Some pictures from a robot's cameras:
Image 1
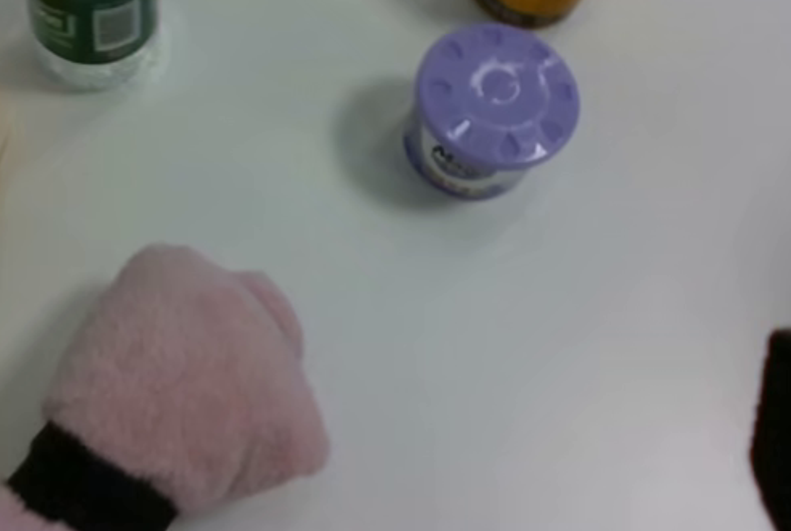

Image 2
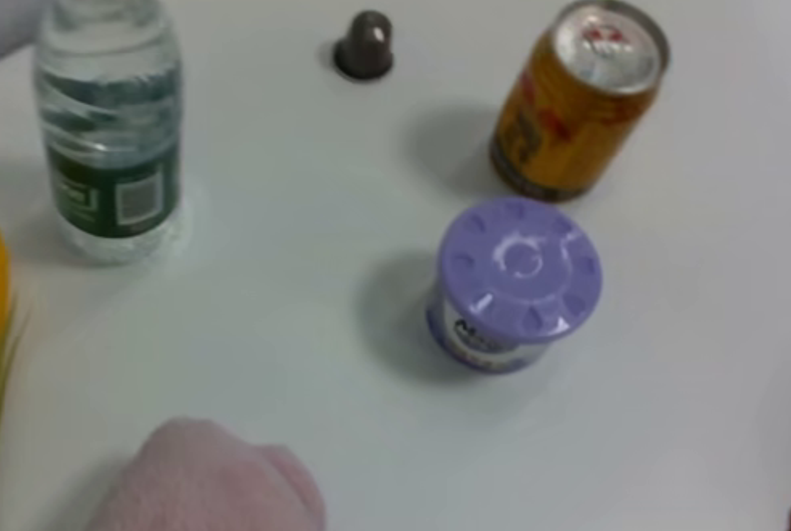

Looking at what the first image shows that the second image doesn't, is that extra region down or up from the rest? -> down
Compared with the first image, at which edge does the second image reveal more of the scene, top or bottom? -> top
